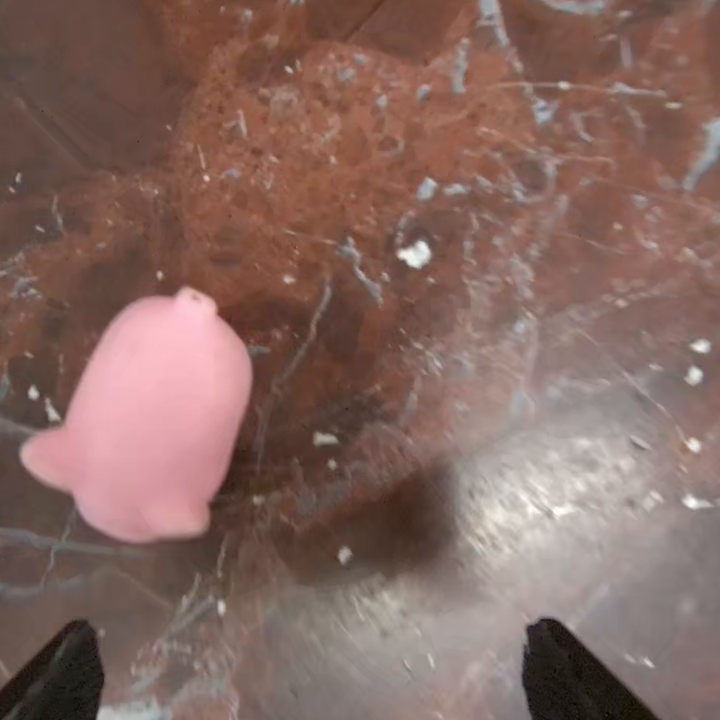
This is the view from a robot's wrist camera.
[request] Tell me the width of the toy pig in the real world. In centimetres, please. Roughly is fine.
[reply] 3 cm
[request] Tell me the distance between the camera and the toy pig. In centimetres, please. Roughly is fine.
[reply] 9 cm
